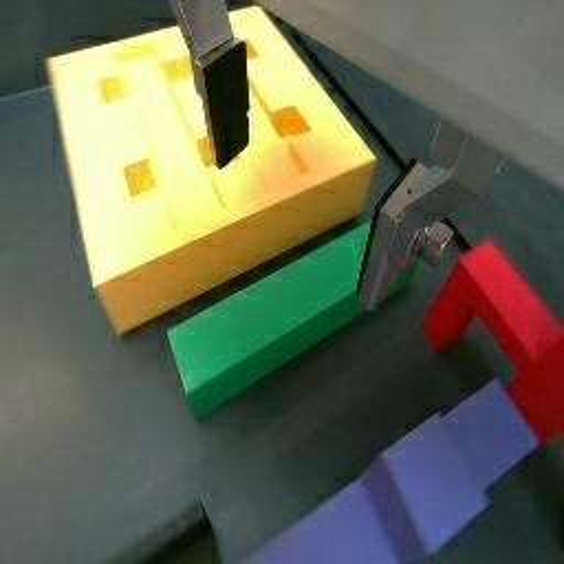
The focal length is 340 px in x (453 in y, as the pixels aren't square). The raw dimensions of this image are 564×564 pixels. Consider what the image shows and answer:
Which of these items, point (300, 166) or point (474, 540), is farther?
point (300, 166)

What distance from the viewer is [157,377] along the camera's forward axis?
9.86 inches

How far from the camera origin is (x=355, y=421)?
0.24 metres

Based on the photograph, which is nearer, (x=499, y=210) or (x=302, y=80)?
(x=499, y=210)

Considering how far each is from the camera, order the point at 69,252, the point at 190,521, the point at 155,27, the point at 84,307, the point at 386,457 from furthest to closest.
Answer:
the point at 155,27 > the point at 69,252 > the point at 84,307 > the point at 190,521 > the point at 386,457

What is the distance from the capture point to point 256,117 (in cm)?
31.9

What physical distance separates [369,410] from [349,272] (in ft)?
0.25

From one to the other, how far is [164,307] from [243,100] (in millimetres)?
154

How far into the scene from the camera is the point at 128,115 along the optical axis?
11.80 inches

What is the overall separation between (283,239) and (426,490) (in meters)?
0.19

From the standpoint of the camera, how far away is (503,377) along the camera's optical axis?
266 mm

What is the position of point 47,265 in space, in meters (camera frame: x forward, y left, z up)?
(0.288, 0.193, 0.010)

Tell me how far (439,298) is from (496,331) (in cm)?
4.5

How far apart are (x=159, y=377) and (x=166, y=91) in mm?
199

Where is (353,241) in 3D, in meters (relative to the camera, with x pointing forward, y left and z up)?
(0.271, -0.061, 0.024)

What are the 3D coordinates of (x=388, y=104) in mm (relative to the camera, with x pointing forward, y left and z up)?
(379, -125, 147)

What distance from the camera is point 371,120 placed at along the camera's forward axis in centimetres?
39.1

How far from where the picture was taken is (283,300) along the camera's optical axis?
0.797 ft

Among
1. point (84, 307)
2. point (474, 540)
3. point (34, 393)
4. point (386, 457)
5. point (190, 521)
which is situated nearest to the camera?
point (386, 457)

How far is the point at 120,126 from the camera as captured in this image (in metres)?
0.29

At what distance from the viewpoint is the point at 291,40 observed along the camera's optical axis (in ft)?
1.56

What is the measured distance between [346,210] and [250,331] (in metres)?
0.14

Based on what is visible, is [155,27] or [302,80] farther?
[155,27]
